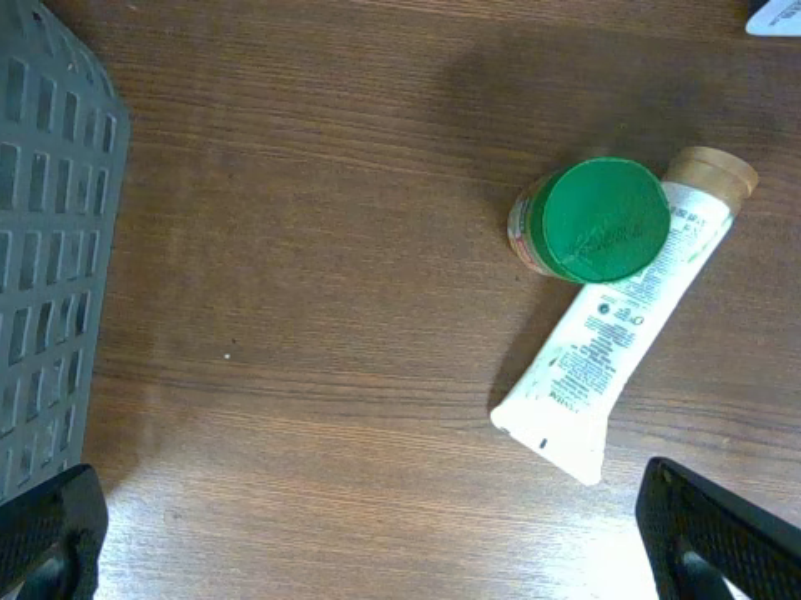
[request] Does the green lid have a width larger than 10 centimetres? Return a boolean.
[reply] false
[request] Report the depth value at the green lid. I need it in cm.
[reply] 27.6 centimetres
